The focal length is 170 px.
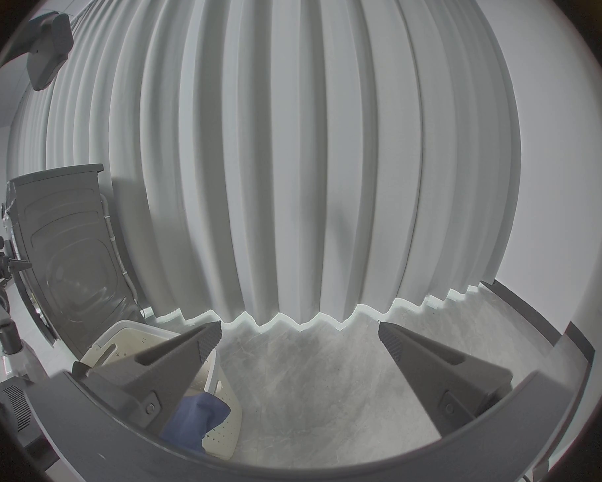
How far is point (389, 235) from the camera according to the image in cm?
70.4

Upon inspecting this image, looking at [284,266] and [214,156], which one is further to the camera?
[284,266]

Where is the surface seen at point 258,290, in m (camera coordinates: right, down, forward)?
(-0.182, 0.213, 0.720)

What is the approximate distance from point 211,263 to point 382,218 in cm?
74.7

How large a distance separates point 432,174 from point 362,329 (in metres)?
0.794

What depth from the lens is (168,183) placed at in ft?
1.896

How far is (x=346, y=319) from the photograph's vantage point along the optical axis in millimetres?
820

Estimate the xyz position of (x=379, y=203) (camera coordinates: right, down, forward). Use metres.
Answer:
(0.332, -0.159, 0.686)

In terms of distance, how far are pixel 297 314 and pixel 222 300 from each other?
0.357 metres

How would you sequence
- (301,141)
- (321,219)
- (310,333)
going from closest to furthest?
(301,141)
(321,219)
(310,333)

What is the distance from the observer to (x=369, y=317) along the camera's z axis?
83.8cm

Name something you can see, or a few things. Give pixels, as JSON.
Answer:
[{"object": "basket", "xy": [127, 338]}]

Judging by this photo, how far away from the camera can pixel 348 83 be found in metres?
0.466

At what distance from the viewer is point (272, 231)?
2.283 ft

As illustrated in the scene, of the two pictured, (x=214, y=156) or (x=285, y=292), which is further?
(x=285, y=292)

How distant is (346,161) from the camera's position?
57.5 centimetres

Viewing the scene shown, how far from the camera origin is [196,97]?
43.0 centimetres

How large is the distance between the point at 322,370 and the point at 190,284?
0.714m
